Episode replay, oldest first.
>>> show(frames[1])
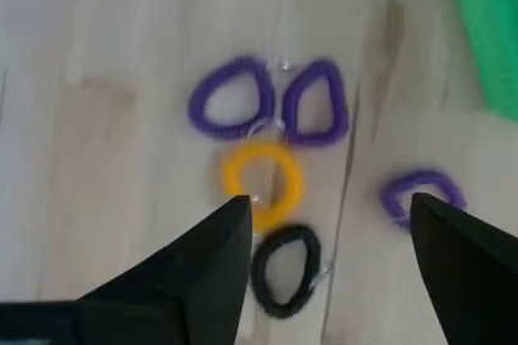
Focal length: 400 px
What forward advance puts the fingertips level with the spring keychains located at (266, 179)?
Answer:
13.0 cm.
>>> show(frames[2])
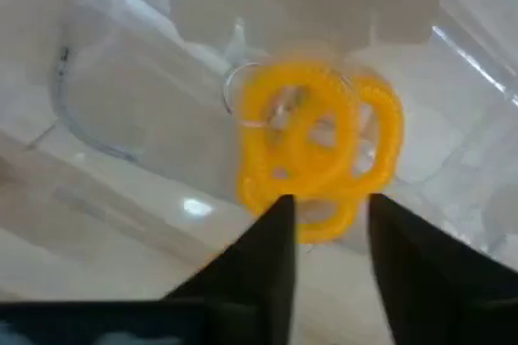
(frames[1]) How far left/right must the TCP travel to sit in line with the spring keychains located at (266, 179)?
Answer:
3.2 cm left.
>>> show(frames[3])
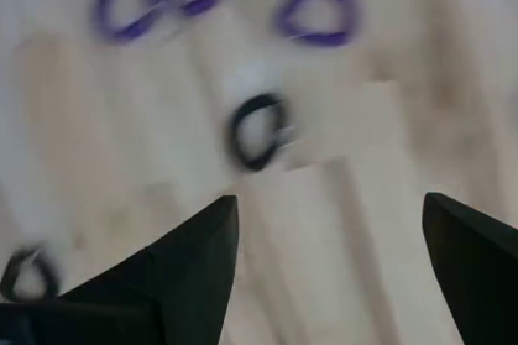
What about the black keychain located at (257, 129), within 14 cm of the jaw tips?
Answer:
No.
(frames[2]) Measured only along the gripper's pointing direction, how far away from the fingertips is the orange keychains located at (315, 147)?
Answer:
6.3 cm.
